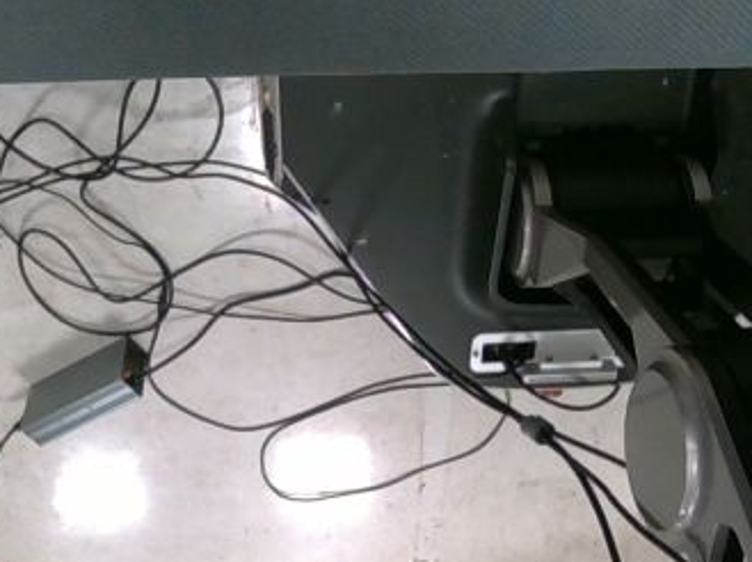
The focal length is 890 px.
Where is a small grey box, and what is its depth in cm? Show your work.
Position in the image: (106, 378)
Edge pixels: (21, 421), (145, 359)
Span in the image = √((145 − 21)² + (421 − 359)²) = 139 px
Real span ≈ 22.2 cm
Depth = focal length × real span ÷ span in the image = 890 × 22.2 ÷ 139 = 142.1 cm
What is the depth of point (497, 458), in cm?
159.9
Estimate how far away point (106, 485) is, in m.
1.63
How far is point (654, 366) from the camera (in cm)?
53.5
